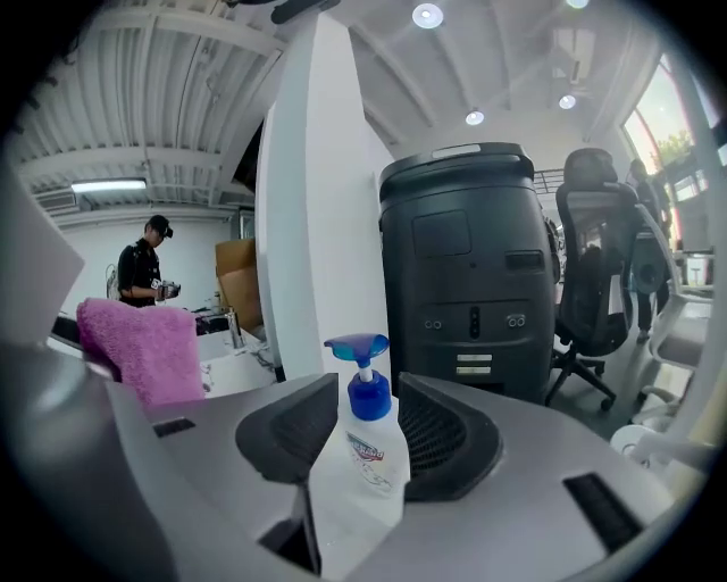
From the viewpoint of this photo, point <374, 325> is 44.5 centimetres away.
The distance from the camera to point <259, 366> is 47.8 centimetres.
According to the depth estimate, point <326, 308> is 32.3 centimetres from the camera.
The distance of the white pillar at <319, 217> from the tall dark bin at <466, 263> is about 38.1 centimetres.
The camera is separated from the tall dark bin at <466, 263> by 41.7 centimetres.
